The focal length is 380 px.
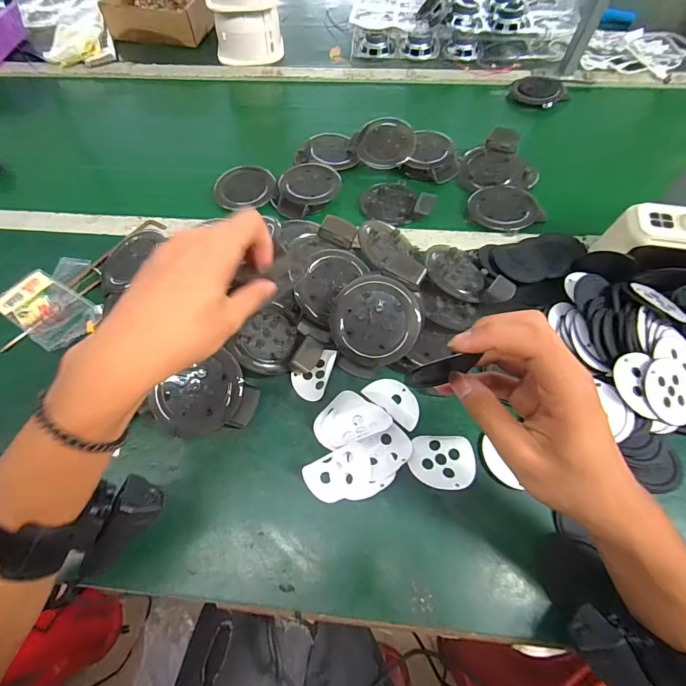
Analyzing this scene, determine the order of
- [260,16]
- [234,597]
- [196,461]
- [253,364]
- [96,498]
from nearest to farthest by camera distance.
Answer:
[96,498]
[234,597]
[196,461]
[253,364]
[260,16]

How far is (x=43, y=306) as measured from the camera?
1.412 feet

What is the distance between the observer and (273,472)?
0.358m

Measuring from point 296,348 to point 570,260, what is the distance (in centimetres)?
35.1

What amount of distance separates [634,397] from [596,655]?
218 millimetres

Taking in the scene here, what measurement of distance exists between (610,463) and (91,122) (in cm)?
109.7

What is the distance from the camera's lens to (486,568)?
33.3cm

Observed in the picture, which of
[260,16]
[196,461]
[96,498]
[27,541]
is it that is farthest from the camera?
[260,16]

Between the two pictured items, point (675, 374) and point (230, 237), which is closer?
point (230, 237)

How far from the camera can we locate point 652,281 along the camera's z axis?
1.470 feet

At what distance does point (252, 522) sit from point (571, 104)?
0.864 metres

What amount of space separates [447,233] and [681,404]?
30.3 cm

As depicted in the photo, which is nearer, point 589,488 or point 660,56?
point 589,488

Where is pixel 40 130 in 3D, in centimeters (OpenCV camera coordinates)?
(-69.2, -48.4, 79.4)

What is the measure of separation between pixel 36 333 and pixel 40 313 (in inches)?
1.16

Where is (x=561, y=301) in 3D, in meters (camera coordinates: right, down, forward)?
(0.238, -0.047, 0.436)

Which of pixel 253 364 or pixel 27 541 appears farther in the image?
pixel 253 364

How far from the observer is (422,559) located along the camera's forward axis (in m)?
0.330

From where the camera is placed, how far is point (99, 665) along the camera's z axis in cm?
84.5

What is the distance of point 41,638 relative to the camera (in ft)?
2.262

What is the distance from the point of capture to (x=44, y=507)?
214 millimetres

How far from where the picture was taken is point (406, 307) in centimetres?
38.8

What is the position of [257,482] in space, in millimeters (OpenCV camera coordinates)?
(-81, 129, 352)
